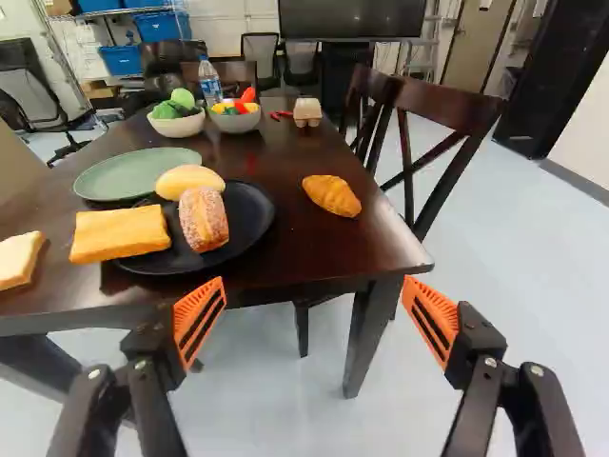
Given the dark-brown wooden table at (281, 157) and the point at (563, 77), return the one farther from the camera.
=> the point at (563, 77)
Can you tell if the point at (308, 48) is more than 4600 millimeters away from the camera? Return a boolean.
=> false
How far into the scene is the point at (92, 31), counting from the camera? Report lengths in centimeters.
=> about 251.4 centimeters
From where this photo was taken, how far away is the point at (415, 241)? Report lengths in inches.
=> about 14.0 inches
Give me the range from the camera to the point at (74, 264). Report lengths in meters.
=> about 0.319 meters
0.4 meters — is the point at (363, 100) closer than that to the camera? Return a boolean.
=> false
